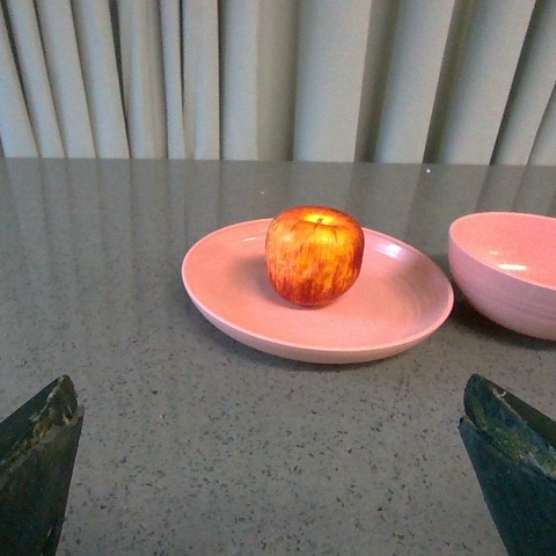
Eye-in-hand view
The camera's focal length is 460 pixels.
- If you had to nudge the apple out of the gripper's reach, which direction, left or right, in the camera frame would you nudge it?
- right
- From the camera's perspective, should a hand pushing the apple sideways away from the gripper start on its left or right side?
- left
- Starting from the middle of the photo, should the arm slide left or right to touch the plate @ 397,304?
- right
